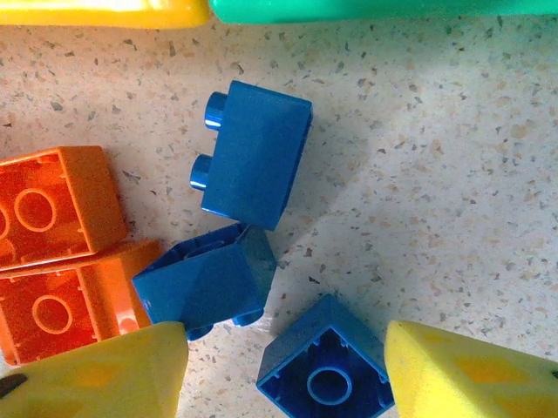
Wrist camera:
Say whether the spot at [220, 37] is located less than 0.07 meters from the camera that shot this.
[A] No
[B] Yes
A

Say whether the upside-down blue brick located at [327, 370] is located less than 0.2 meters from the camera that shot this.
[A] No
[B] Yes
B

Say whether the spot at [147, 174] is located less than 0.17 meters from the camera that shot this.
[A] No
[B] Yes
B

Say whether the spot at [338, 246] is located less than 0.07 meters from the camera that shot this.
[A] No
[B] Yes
A

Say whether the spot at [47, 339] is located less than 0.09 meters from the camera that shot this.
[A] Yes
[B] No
B

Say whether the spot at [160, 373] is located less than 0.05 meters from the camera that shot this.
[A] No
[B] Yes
A

